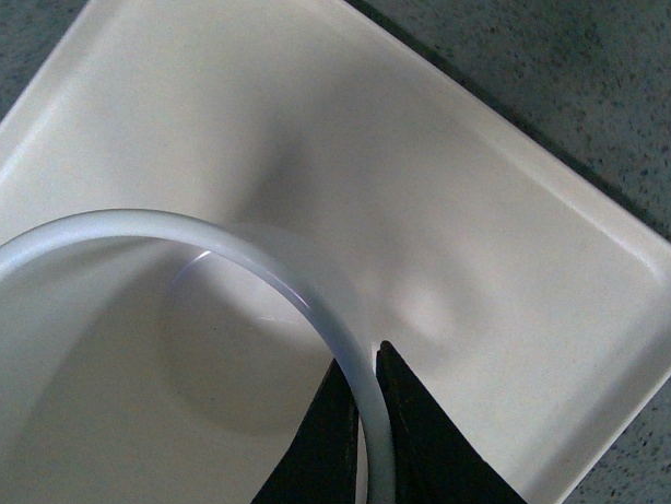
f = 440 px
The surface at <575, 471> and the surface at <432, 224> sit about 0.12m from each other.
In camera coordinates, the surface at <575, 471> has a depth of 0.19m.
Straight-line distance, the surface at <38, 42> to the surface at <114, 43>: 0.04m.
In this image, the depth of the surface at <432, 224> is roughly 0.20m.
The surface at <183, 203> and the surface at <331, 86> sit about 0.09m from each other.
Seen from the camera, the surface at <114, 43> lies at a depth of 0.21m.
